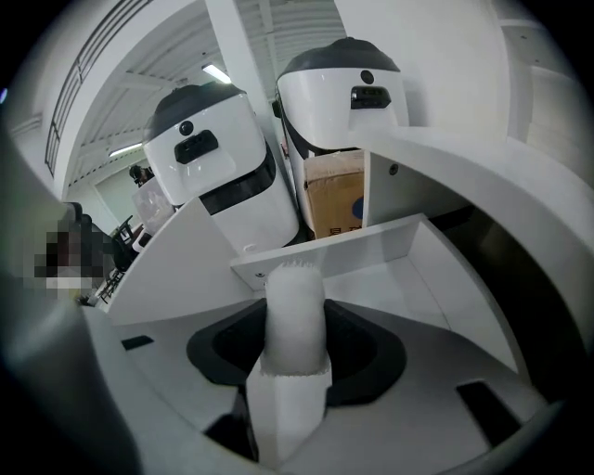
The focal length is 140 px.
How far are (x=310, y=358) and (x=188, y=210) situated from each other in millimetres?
184

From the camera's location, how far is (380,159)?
0.443ft

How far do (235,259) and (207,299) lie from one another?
0.08 metres

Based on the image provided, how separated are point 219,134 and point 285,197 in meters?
0.40

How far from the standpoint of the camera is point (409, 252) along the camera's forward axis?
0.667ft

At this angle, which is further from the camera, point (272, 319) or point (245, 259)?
point (245, 259)

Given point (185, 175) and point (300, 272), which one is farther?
point (185, 175)

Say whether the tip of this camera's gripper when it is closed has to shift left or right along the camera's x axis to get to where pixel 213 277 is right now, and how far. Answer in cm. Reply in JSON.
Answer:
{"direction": "left", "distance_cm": 9.7}

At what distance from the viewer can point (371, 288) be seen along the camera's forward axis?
196 mm

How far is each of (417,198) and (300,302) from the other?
217 mm

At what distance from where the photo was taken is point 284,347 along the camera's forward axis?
0.07 meters

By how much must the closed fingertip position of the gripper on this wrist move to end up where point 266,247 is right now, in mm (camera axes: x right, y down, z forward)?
(-155, 14, 625)

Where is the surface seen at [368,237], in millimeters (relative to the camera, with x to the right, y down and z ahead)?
(97, 3, 177)

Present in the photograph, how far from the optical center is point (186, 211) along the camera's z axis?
0.437 ft

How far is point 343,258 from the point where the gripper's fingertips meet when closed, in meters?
0.12

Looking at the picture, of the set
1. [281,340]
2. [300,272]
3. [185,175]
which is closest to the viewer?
[281,340]

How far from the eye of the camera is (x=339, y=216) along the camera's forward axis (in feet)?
1.05

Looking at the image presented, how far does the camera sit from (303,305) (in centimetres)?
8.2

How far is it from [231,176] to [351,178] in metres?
0.45

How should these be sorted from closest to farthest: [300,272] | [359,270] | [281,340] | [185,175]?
1. [281,340]
2. [300,272]
3. [359,270]
4. [185,175]

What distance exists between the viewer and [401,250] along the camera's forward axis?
0.20m

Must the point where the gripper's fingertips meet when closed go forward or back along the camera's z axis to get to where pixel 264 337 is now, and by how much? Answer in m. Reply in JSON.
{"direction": "back", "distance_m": 0.026}

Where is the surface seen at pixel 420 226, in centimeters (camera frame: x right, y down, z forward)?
(18.1, -1.1, 16.6)

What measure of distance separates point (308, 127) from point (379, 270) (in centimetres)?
51.1

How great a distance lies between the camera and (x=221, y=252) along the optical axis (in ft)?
0.61

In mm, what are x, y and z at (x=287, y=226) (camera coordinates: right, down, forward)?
(-54, -42, 751)

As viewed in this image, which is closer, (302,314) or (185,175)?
(302,314)
